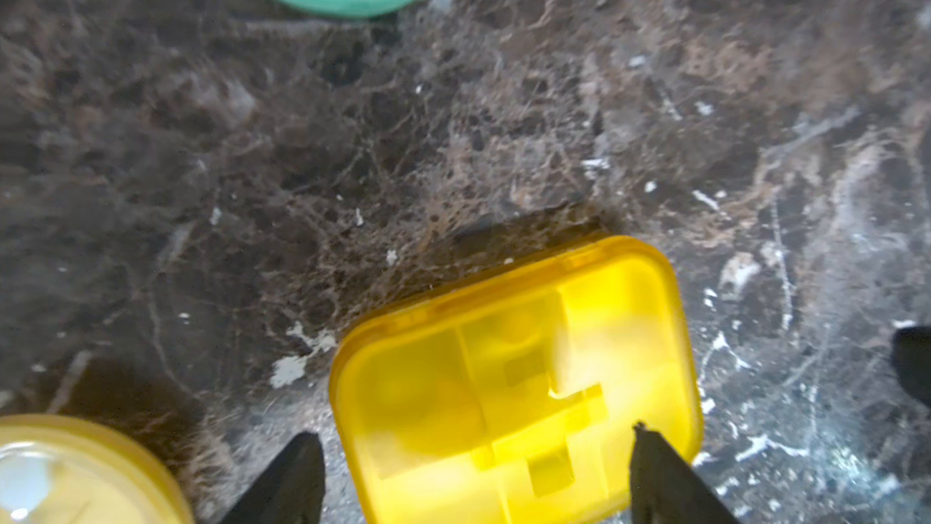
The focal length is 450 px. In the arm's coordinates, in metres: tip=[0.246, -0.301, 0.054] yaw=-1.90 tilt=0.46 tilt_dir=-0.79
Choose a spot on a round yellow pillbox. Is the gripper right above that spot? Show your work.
Round yellow pillbox: at (9, 514)
Spot straight below the gripper: (454, 404)
Error right in the image ≈ -0.109 m
Error up in the image ≈ -0.021 m
Image right, in the arm's axes = (cos(yaw), sin(yaw)) = (cos(-1.90), sin(-1.90)) = (-0.323, -0.946)
Image up, in the arm's axes = (-sin(yaw), cos(yaw)) = (0.946, -0.323)
Move = error right × image right + error up × image up = -0.109 × (-0.323, -0.946) + (-0.021) × (0.946, -0.323) = (0.015, 0.110) m
New position = tip + move = (0.246, -0.301) + (0.015, 0.110) = (0.261, -0.191) m
Length of the move = √(0.015² + 0.110²) = 0.111 m
Lined up (within 0.02 m)? 0.111 ≥ 0.02, so no
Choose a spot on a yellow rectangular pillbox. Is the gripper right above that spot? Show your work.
Yellow rectangular pillbox: at (515, 406)
Spot straight below the gripper: (454, 404)
Error right in the image ≈ 0.016 m
Error up in the image ≈ -0.002 m
Image right, in the arm's axes = (cos(yaw), sin(yaw)) = (cos(-1.90), sin(-1.90)) = (-0.323, -0.946)
Image up, in the arm's axes = (-sin(yaw), cos(yaw)) = (0.946, -0.323)
Move = error right × image right + error up × image up = 0.016 × (-0.323, -0.946) + (-0.002) × (0.946, -0.323) = (-0.007, -0.014) m
New position = tip + move = (0.246, -0.301) + (-0.007, -0.014) = (0.239, -0.315) m
Length of the move = √((-0.007)² + (-0.014)²) = 0.016 m
Lined up (within 0.02 m)? 0.016 < 0.02, so yes
